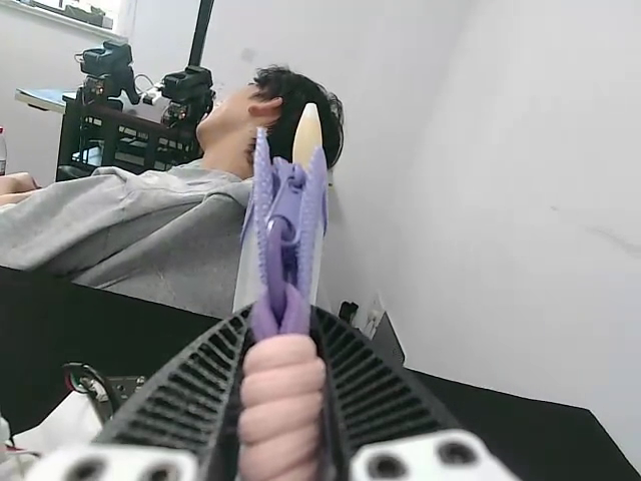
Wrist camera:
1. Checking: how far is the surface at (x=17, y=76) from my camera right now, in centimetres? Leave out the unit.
181.5
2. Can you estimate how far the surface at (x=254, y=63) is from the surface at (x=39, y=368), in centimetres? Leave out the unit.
162.5
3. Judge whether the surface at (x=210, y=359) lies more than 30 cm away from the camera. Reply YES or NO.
NO
